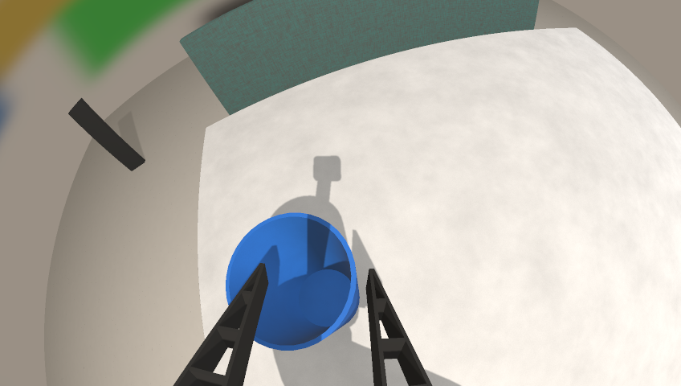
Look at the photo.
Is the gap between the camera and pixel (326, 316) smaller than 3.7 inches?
no
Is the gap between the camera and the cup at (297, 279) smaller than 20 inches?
yes
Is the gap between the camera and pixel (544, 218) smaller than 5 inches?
no
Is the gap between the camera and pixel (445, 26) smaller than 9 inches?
no
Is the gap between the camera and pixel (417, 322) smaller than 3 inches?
no
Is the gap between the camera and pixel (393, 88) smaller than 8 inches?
no
